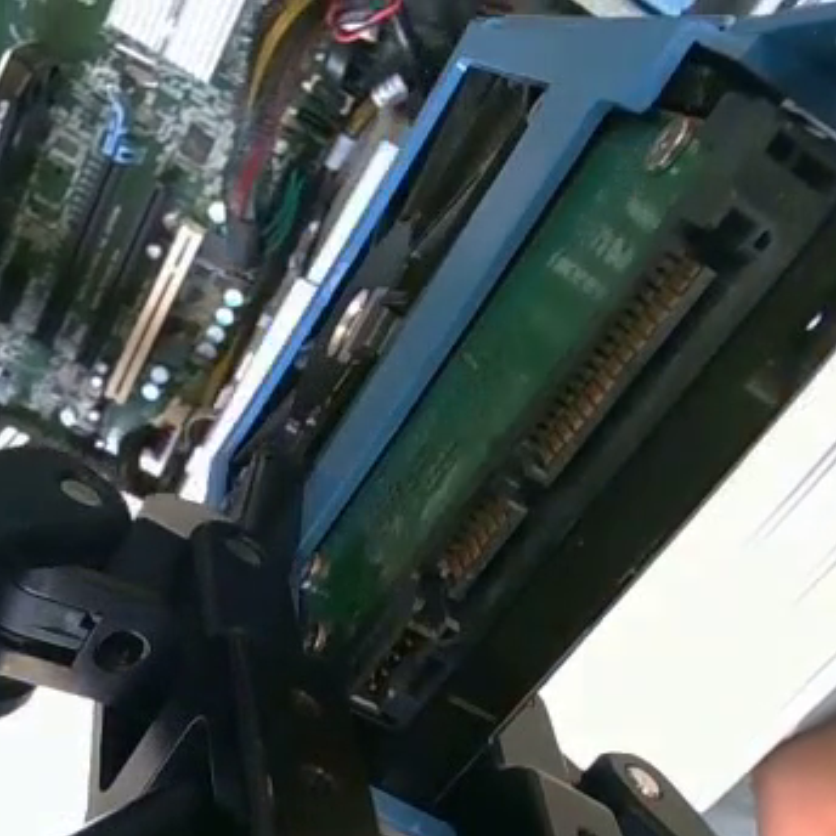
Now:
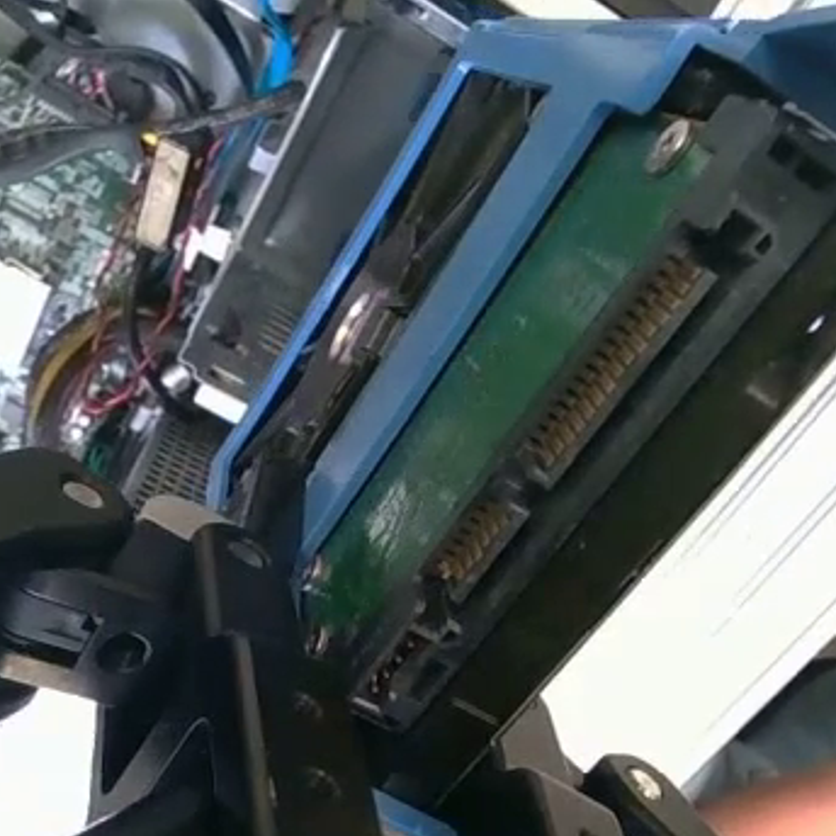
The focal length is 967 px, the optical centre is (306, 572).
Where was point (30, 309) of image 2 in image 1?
[229, 9]
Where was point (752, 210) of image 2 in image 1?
moved
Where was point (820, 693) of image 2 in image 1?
out of view
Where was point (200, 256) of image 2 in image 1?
out of view
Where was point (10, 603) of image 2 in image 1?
on the gripper
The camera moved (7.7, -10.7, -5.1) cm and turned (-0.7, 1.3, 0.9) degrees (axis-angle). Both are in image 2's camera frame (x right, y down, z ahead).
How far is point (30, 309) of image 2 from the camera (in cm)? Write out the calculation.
Same point in image 1: (229, 9)
Lens distortion: small
Corrected for the turn = (229, 9) rotated by (0.7, -1.3, -0.9) degrees = (197, -7)
Parallax in y = -7 − 309 = -316 px
Pixels from centre = -7 − 572 = -579 px
Depth = (focal length × move down − pixels from centre × move ahead) / parallax = (967 × (-10.7) − (-579) × (-5.1)) / (-316) = (-10346.9 − 2952.9) / (-316) = -13299.8 / (-316) = 42.1 cm
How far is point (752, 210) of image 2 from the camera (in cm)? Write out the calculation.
Same point in image 1: it moved, so can't triangulate
Estimated depth ≈ 8.7 cm
